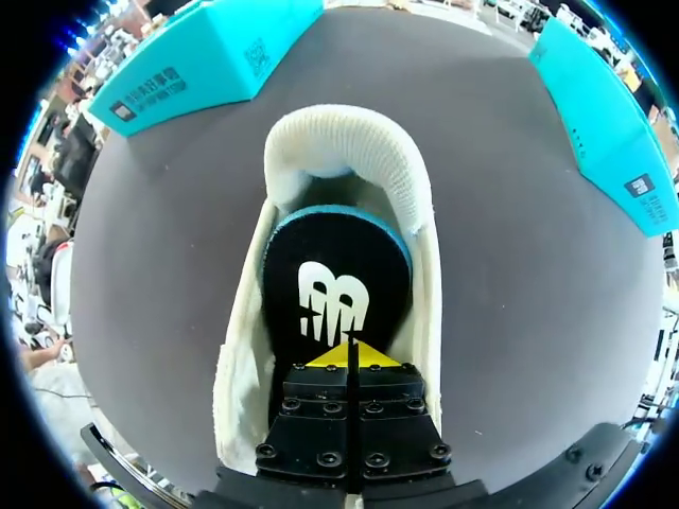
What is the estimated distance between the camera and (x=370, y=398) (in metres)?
0.07

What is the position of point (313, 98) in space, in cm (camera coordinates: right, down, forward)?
(-4.1, -16.5, 18.0)

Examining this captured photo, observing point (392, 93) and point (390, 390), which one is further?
point (392, 93)

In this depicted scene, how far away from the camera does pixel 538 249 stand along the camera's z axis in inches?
5.96

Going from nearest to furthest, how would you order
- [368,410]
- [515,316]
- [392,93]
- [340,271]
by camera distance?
[368,410]
[340,271]
[515,316]
[392,93]

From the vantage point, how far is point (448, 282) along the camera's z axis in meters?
0.15

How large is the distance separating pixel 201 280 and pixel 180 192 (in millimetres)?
103

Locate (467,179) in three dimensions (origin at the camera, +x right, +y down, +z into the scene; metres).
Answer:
(0.095, -0.068, 0.162)

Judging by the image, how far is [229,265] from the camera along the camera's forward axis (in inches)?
6.45

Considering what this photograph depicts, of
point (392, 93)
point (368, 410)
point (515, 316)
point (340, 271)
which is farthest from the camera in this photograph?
point (392, 93)

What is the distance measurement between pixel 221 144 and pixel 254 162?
0.06m

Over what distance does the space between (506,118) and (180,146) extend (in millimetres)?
386

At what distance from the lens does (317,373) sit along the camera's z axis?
7.6 cm

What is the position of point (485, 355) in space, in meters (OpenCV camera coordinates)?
(0.105, 0.076, 0.145)

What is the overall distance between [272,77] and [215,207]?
0.18m

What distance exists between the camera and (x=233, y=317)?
7.6cm

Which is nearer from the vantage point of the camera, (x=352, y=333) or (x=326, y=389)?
(x=326, y=389)

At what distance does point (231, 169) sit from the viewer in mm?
175

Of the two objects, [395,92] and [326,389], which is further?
[395,92]

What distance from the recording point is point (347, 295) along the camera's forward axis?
8.5 centimetres

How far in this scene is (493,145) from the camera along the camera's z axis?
0.540ft

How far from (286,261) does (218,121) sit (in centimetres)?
23.6

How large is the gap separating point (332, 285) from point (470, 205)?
13.8 cm
